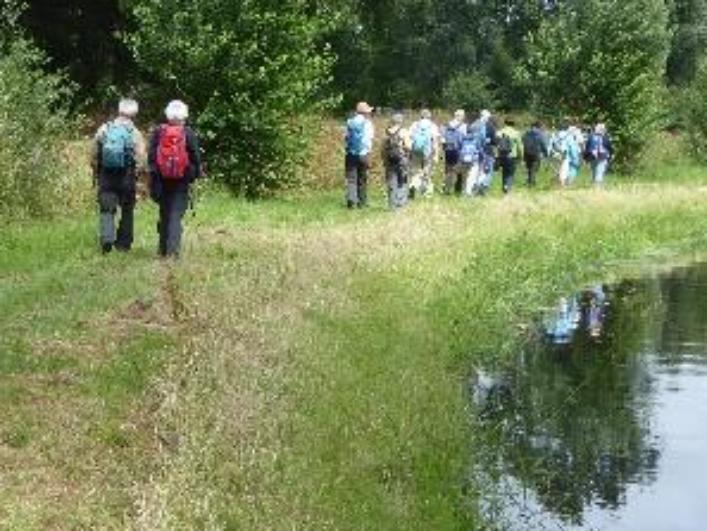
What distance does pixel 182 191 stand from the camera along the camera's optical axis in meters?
18.3

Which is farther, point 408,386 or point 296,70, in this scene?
point 296,70

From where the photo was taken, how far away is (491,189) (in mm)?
39696

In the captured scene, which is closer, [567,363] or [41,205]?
[567,363]

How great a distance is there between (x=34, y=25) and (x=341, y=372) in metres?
31.4

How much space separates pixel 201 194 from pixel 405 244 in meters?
9.89

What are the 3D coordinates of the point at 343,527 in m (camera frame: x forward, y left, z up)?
(8.67, 0.05, -1.41)

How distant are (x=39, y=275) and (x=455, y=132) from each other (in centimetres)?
1778

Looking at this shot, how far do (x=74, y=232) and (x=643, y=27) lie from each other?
92.5 feet

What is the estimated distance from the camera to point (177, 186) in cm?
1813

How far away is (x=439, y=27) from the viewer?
7659cm

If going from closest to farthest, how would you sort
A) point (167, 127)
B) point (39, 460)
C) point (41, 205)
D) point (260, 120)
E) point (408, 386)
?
point (39, 460)
point (408, 386)
point (167, 127)
point (41, 205)
point (260, 120)

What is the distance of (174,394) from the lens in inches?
414

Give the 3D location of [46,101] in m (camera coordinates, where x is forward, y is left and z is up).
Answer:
(24.95, 4.80, 2.57)

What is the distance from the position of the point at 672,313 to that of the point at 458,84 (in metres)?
49.3

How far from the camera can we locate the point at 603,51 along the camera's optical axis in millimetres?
46836

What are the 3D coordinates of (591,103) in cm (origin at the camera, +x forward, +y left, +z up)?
(4703, -680, 464)

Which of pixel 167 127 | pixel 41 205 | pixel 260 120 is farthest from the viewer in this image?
pixel 260 120

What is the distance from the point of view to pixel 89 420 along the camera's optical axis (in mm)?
10136

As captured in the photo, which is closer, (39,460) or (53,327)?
(39,460)

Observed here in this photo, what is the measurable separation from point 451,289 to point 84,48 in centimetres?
2574

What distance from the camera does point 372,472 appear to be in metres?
10.3

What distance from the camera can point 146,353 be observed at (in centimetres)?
1263
